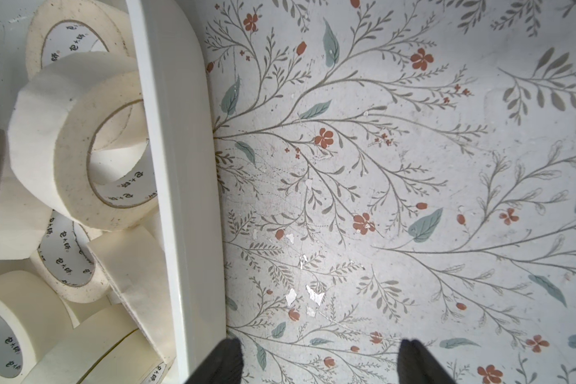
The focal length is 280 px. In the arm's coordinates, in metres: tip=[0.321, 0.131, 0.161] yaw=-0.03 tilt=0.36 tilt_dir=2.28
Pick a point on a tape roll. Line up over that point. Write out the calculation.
Tape roll: pixel (87, 85)
Where the gripper would land: (368, 222)
Gap right in the image: about -0.152 m
Gap up in the image: about 0.093 m
Image right, in the arm's axes = (cos(yaw), sin(yaw)) = (cos(-0.03), sin(-0.03)) = (1.000, -0.030)
Image up, in the arm's axes = (-sin(yaw), cos(yaw)) = (0.030, 1.000)
Move = gap right * image right + gap up * image up = -0.152 * (1.000, -0.030) + 0.093 * (0.030, 1.000) = (-0.149, 0.098) m
New position = tip + move = (0.321, 0.131) + (-0.149, 0.098) = (0.172, 0.229) m
Length of the move = sqrt((-0.149)^2 + 0.098^2) = 0.178 m
Lined up before the move (within 0.02 m)? 0.178 >= 0.02, so no
